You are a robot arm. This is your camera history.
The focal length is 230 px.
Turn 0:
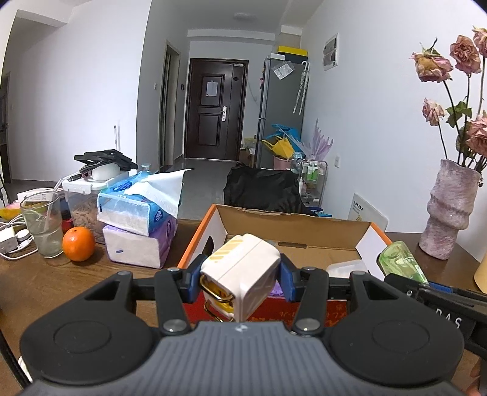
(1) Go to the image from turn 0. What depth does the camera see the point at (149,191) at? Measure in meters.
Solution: 0.331
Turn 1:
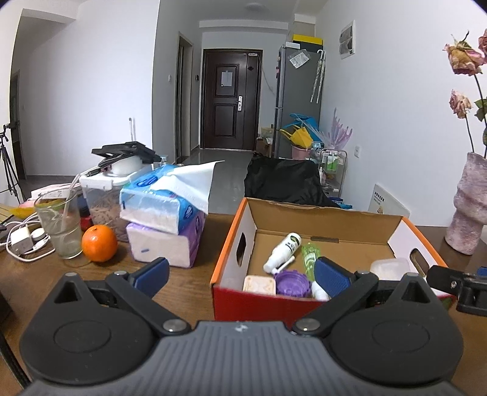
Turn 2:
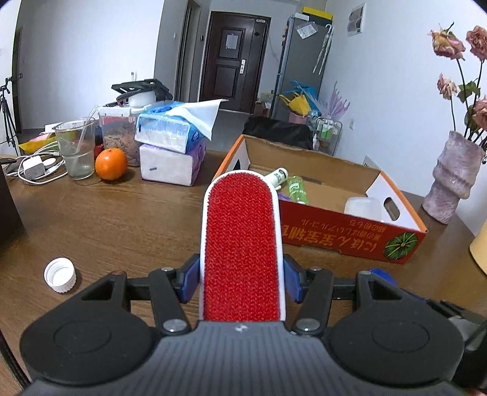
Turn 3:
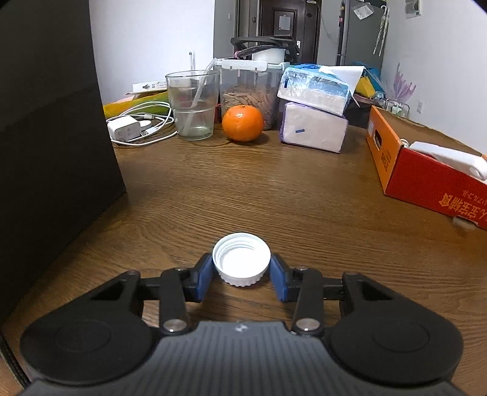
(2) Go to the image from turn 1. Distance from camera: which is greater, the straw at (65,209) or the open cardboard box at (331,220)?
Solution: open cardboard box
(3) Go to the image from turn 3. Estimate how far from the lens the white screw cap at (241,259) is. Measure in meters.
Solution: 0.158
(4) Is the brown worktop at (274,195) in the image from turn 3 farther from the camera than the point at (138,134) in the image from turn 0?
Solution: no
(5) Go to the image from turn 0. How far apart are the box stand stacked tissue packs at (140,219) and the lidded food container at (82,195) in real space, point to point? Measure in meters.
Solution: 0.145
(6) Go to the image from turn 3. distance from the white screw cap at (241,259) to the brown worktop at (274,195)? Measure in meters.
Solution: 0.103
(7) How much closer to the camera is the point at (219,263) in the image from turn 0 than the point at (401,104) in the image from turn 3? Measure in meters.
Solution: 1.351
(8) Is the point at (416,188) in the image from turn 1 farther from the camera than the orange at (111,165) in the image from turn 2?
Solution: yes
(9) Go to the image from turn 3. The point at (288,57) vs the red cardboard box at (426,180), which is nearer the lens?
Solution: red cardboard box at (426,180)
